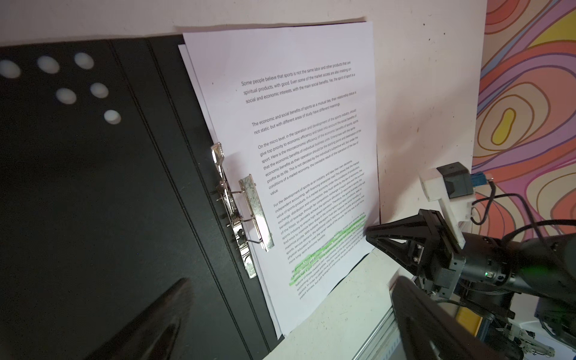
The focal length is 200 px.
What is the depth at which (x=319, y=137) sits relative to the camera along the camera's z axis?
0.23 meters

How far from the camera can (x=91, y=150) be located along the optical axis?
0.400 ft

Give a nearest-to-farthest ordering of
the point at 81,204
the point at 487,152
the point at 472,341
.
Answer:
the point at 472,341 → the point at 81,204 → the point at 487,152

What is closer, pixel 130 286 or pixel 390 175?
pixel 130 286

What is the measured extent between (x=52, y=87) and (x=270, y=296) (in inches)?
9.08

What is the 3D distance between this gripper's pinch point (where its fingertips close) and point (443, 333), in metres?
0.06

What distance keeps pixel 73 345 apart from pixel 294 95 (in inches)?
9.48

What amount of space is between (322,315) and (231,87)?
0.981ft

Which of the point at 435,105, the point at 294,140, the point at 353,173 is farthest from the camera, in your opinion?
the point at 435,105

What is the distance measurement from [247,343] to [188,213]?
0.512 ft

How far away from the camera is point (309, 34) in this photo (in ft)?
0.64

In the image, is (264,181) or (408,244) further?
(408,244)

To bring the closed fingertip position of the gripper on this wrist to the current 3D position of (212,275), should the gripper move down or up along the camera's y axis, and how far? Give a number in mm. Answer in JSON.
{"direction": "down", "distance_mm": 32}

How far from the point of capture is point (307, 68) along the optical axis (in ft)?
0.66

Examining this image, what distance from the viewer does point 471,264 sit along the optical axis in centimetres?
24.9

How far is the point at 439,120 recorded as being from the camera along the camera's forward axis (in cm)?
40.3

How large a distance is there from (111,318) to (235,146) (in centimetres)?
14.5

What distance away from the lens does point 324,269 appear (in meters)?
0.27

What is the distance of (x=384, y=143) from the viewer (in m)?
0.30

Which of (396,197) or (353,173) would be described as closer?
(353,173)

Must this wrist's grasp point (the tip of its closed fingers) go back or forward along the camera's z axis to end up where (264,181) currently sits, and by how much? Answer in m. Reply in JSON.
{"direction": "forward", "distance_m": 0.100}

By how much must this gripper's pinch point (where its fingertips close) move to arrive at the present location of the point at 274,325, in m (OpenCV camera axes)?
(-0.016, 0.110, 0.139)

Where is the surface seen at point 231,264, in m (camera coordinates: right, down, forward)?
(-0.054, 0.077, 0.190)

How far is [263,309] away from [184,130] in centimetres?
18.9

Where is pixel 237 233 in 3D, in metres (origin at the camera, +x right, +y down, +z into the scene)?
(-0.048, 0.049, 0.187)

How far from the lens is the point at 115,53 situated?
0.397 feet

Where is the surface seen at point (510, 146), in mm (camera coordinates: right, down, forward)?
(598, -77, 543)
